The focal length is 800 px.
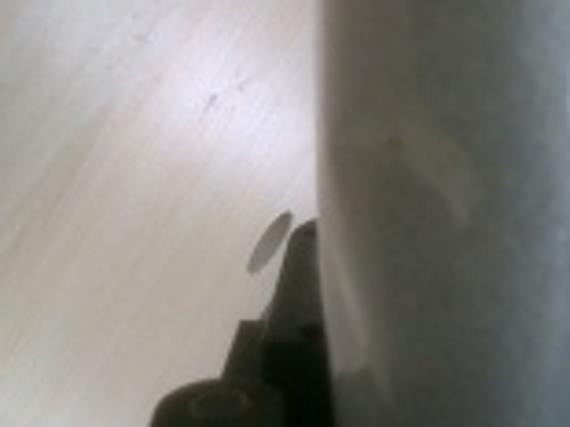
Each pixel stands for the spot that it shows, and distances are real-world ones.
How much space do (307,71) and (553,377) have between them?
0.399 m

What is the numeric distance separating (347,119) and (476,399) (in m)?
0.025

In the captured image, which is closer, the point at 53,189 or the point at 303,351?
the point at 303,351

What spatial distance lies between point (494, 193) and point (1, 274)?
28.3cm

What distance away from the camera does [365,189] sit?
0.065 metres

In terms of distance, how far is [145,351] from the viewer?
499 millimetres

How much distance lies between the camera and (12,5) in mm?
238

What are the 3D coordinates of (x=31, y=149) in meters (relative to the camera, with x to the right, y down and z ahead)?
(-0.085, -0.022, 0.286)

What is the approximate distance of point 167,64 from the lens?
32.7 cm

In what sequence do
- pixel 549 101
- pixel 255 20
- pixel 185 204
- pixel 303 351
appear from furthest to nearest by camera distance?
1. pixel 185 204
2. pixel 255 20
3. pixel 303 351
4. pixel 549 101

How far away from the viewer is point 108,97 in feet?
1.007

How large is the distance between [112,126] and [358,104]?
10.62 inches

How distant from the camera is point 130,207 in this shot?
374mm

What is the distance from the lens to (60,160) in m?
0.305

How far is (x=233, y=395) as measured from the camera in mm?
76

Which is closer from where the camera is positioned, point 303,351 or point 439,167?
point 439,167

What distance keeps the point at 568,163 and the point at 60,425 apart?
435 millimetres

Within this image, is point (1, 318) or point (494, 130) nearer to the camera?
point (494, 130)

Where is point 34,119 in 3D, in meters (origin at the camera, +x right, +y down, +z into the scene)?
(-0.082, -0.031, 0.277)

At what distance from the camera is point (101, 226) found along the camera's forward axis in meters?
0.361

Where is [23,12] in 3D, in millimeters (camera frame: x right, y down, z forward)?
(-75, -58, 244)

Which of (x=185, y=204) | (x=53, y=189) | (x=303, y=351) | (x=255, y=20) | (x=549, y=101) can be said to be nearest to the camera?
(x=549, y=101)
